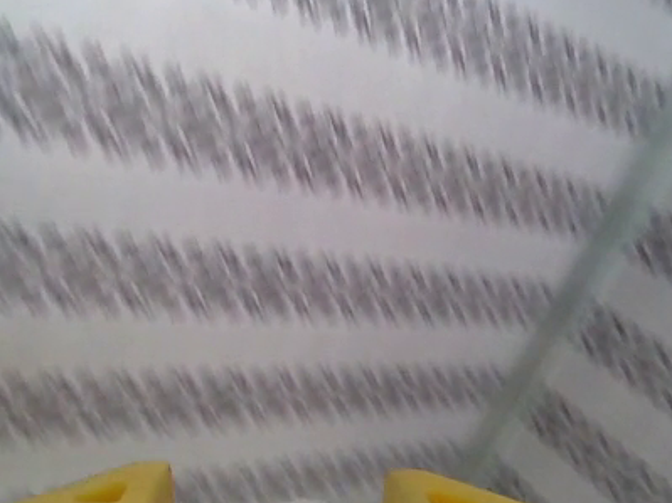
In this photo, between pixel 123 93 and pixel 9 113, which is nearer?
pixel 9 113

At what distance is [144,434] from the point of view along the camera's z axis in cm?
62.0

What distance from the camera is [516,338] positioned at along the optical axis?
905mm

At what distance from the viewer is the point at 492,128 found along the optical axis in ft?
2.23

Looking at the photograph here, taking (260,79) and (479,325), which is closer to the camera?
(260,79)

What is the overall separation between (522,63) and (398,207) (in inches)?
7.21

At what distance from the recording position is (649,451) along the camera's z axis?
815 mm

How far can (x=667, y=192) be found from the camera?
820 millimetres

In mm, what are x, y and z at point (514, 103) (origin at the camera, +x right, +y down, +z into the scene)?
(176, -147, 679)

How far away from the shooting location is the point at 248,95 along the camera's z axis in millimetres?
509

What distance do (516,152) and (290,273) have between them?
279mm

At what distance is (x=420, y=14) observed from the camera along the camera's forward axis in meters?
0.56

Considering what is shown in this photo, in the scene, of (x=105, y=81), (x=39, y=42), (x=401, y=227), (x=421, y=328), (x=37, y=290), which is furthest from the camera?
(x=421, y=328)

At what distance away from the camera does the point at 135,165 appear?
1.587 feet

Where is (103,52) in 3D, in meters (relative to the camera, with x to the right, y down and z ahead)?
(-0.156, -0.133, 0.432)

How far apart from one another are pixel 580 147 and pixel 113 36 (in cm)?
54.4

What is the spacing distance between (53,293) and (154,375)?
0.14m

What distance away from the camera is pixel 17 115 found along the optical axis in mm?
418

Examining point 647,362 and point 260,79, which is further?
point 647,362

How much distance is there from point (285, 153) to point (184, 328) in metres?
0.18

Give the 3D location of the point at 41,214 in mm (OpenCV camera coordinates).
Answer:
(-212, -27, 460)

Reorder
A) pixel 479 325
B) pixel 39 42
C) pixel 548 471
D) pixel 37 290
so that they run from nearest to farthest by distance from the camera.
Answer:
pixel 39 42
pixel 37 290
pixel 479 325
pixel 548 471

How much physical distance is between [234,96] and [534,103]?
0.34m
